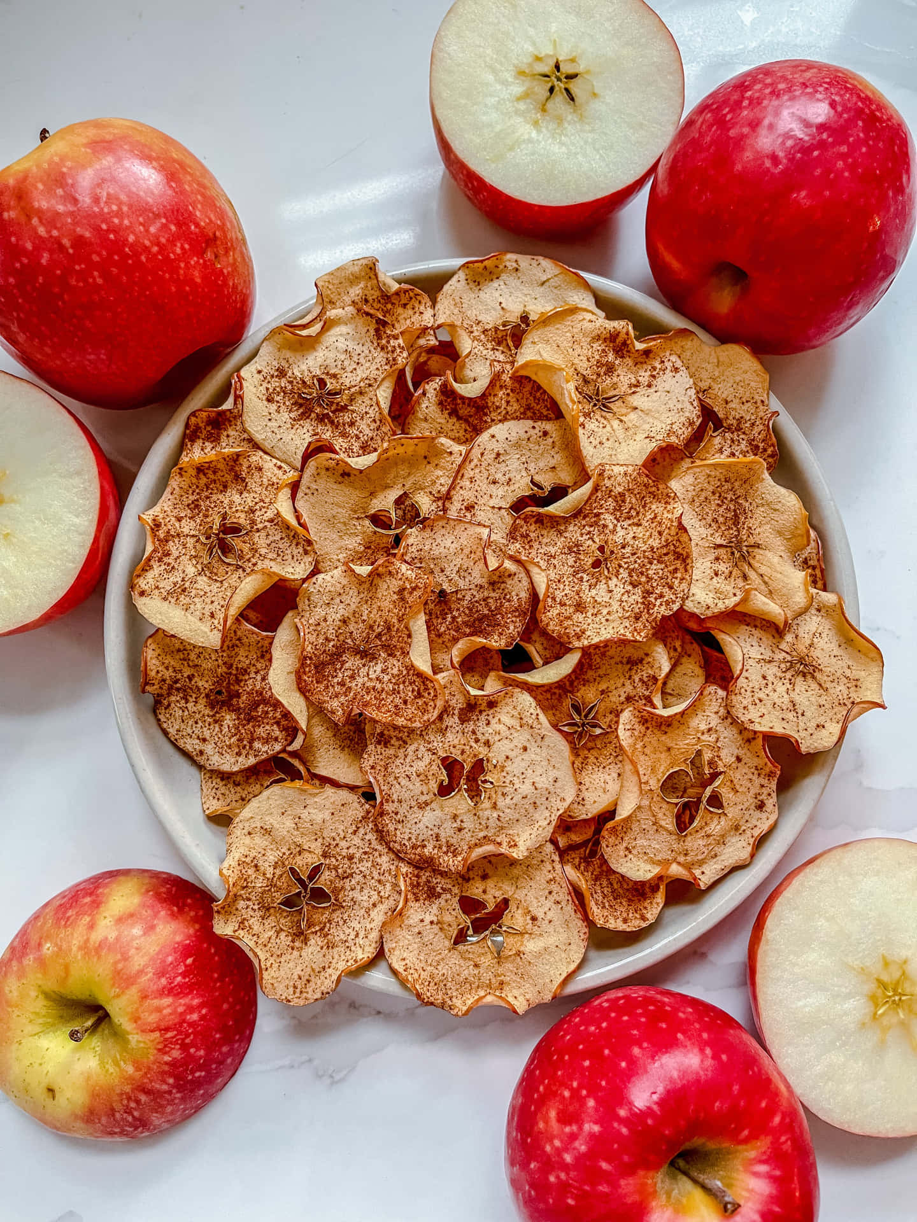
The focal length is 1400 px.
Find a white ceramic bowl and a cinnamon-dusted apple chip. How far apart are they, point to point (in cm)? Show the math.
White ceramic bowl: at (184, 779), depth: about 41.0 cm
Cinnamon-dusted apple chip: at (305, 888), depth: about 40.1 cm
Gap in the image plane: about 4.7 cm
Depth gap = 41.0 - 40.1 = 0.9 cm
Total distance = sqrt(gap in the image plane^2 + depth gap^2) = sqrt(4.7^2 + 0.9^2) = 4.8 cm
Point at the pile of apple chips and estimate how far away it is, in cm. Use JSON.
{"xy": [481, 627], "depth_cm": 39.4}
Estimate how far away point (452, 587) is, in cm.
39.3
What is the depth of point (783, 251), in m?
0.381
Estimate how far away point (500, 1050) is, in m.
0.430
